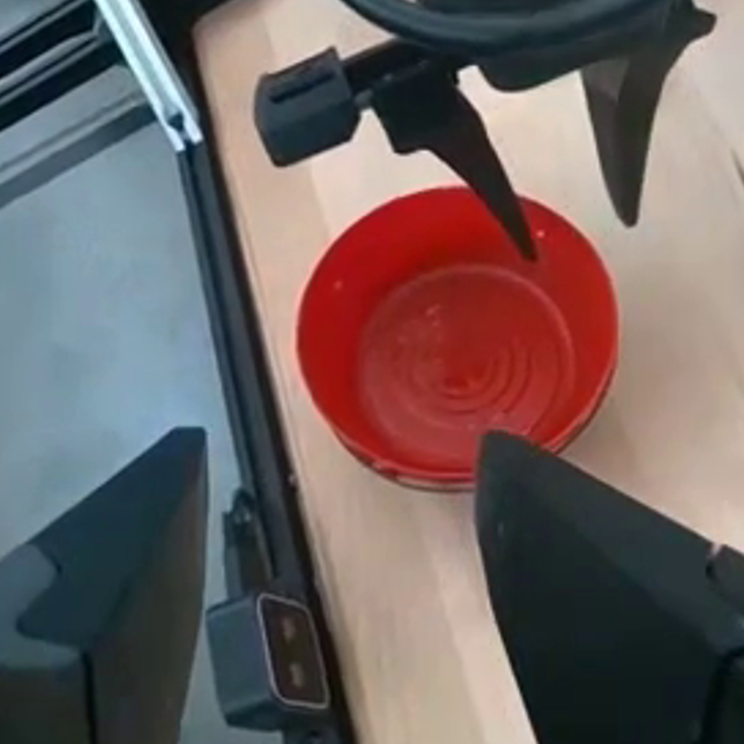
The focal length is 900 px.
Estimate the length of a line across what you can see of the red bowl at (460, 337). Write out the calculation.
Physical size ≈ 12.3 cm
Opposite edges: (313, 391), (607, 271)
Size in the image = √((607 − 313)² + (391 − 271)²) = 318 px
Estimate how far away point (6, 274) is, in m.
2.02
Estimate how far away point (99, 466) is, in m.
1.65
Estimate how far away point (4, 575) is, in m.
0.07
